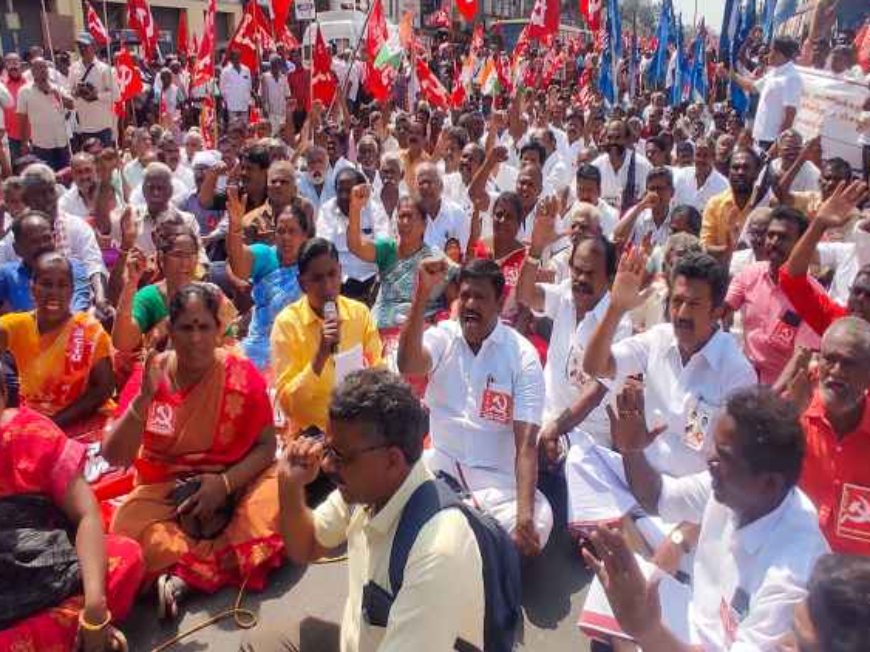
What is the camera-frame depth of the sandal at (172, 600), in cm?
297.3
